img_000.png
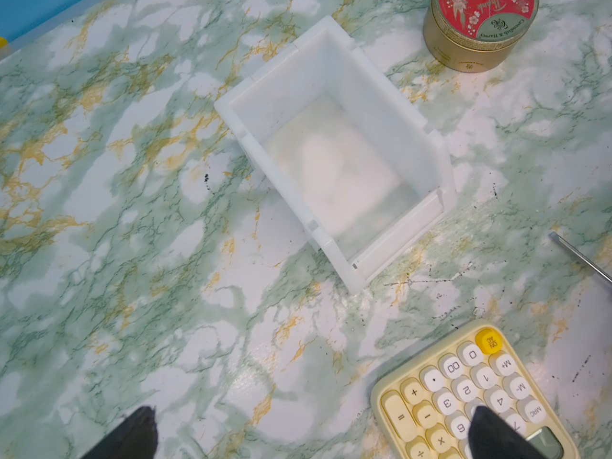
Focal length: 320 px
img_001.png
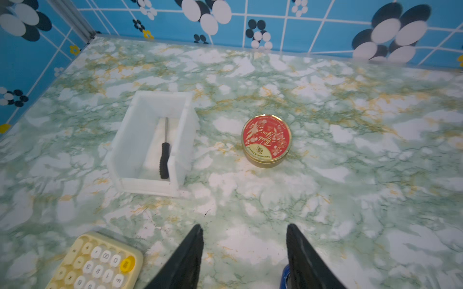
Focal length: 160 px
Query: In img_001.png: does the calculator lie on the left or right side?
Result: left
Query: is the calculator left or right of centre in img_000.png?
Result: right
